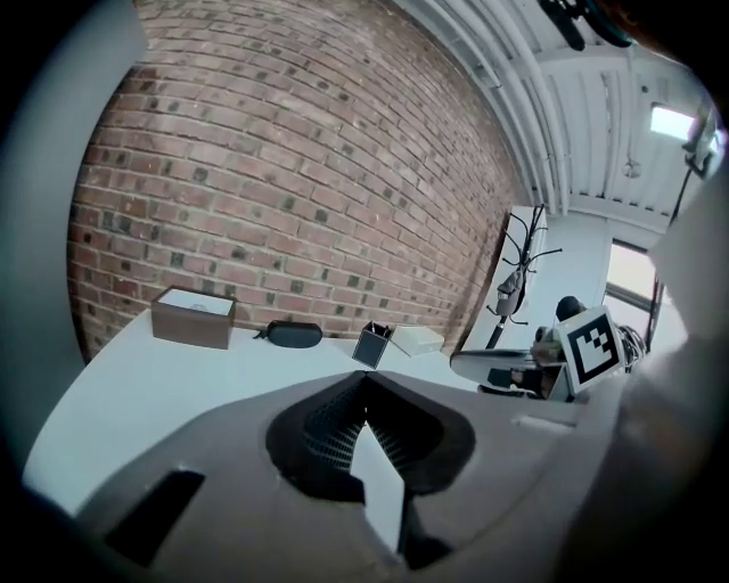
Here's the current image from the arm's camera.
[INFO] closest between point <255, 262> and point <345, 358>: point <255, 262>
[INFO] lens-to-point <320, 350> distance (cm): 53.0
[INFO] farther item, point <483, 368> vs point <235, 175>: point <235, 175>
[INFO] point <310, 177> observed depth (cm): 44.2
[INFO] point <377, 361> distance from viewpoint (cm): 52.0
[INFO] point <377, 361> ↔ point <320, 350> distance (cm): 18.7
